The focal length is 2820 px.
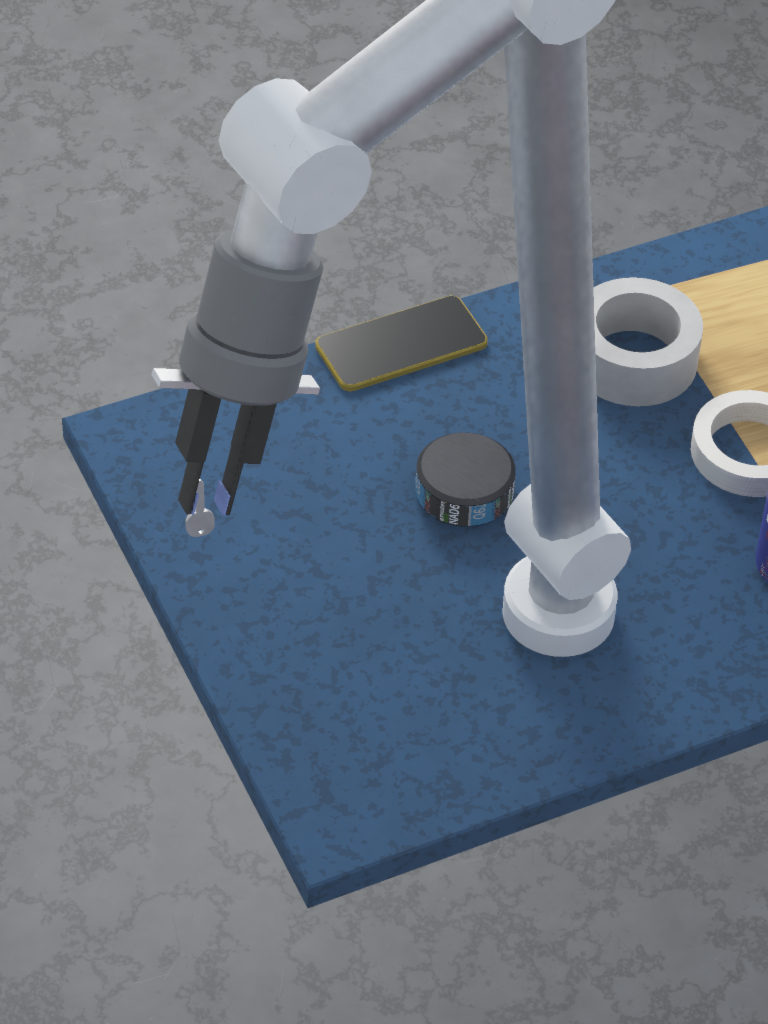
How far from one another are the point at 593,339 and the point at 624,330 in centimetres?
51.0

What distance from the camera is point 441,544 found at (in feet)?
7.852

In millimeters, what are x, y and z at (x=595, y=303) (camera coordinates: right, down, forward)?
(190, -187, 2525)

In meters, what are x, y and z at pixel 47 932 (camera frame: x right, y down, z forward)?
(-0.362, 0.453, 3.034)

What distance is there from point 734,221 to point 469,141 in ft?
4.208

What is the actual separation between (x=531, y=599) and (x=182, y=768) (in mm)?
967

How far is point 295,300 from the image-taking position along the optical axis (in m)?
1.868

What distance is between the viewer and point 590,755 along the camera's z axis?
2249 mm

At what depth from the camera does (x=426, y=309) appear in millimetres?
2572

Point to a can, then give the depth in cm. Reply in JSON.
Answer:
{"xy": [465, 479], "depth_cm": 239.6}

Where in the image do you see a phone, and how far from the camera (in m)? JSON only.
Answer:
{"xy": [401, 343], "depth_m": 2.541}

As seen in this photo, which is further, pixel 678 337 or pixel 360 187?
pixel 678 337

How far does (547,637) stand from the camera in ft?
7.527

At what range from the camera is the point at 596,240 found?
3.789m

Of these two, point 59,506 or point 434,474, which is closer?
point 434,474

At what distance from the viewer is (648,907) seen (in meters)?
3.077

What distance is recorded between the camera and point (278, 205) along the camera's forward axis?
181.4 centimetres

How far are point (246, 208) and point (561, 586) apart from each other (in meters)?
0.519
